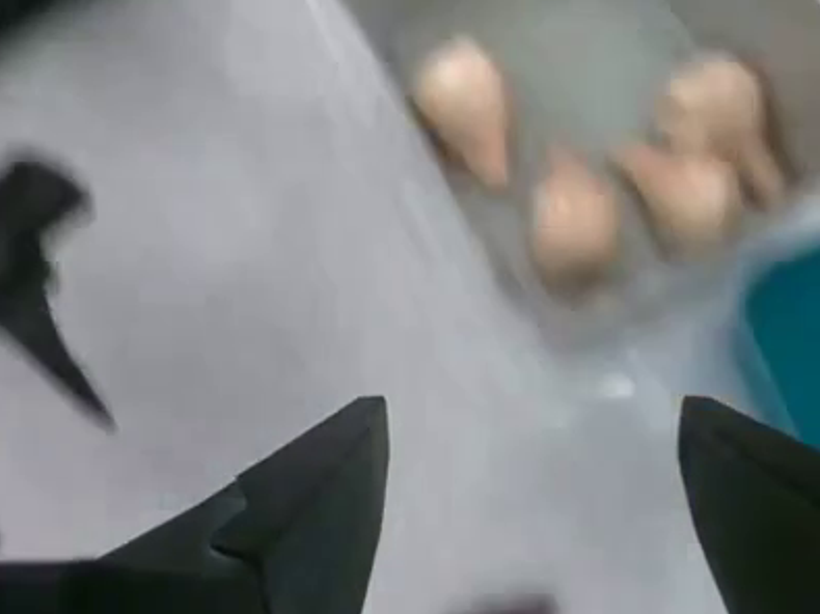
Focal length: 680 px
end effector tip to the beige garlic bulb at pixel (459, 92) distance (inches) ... 7.9
